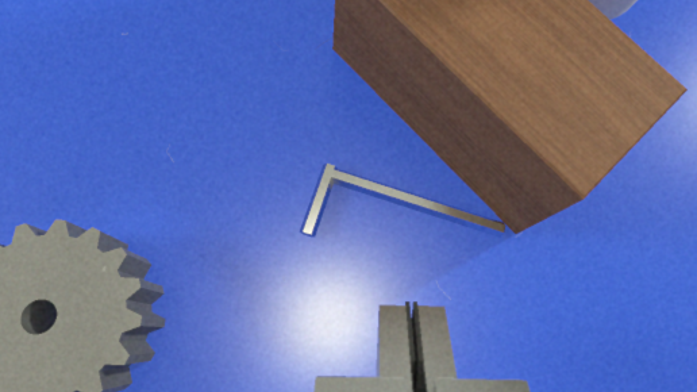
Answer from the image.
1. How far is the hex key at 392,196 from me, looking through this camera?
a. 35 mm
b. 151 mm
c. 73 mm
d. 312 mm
b
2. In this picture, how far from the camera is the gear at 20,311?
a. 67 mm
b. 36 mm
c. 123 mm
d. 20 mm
c
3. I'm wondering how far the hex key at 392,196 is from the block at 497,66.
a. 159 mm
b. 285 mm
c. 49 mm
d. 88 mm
c
